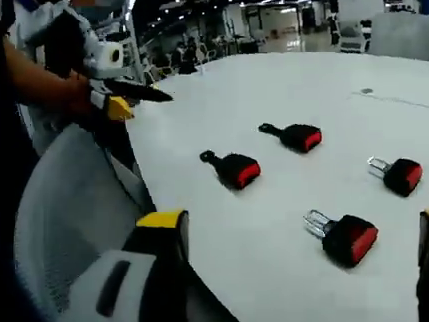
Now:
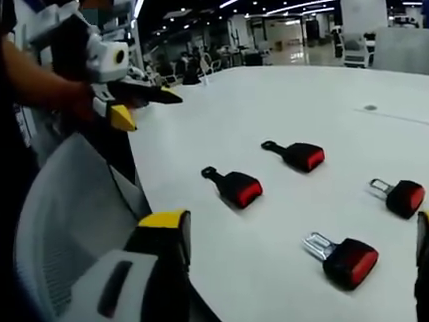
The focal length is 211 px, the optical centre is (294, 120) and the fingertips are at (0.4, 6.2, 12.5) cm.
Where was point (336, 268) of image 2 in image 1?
[334, 246]
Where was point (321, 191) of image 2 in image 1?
[318, 170]
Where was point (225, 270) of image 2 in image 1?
[222, 249]
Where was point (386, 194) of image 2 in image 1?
[384, 172]
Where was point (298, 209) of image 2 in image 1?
[296, 189]
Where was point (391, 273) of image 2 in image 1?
[391, 250]
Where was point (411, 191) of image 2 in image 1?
[409, 169]
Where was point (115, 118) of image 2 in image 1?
[112, 108]
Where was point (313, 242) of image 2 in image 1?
[312, 220]
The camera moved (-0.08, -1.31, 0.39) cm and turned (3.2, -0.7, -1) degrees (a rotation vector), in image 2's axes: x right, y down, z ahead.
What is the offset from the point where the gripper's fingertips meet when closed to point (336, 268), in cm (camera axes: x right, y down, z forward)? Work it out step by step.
In image 1: (334, 246)
Lens distortion: too large to triangulate
Depth by eye ≈ 17.4 cm
Right of the camera ≈ 4.2 cm
Down from the camera ≈ 15.2 cm
From the fingertips = (right, down, depth) - fingertips = (4.2, 15.2, 17.4) - (0.4, 6.2, 12.5) = (3.8, 9.0, 4.9) cm
Between the fingers? no
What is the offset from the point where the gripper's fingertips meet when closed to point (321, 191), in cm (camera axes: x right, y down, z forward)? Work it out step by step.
In image 1: (318, 170)
Lens distortion: small
With the camera's turn undone = (318, 170) rotated by (-3.2, 0.7, 1) degrees = (320, 183)
Parallax in y = 183 - 191 = -8 px, too small to triangulate
Depth by eye ≈ 32.2 cm
Right of the camera ≈ 4.3 cm
Down from the camera ≈ 11.3 cm
From the fingertips = (right, down, depth) - fingertips = (4.3, 11.3, 32.2) - (0.4, 6.2, 12.5) = (3.9, 5.1, 19.7) cm
Between the fingers? no
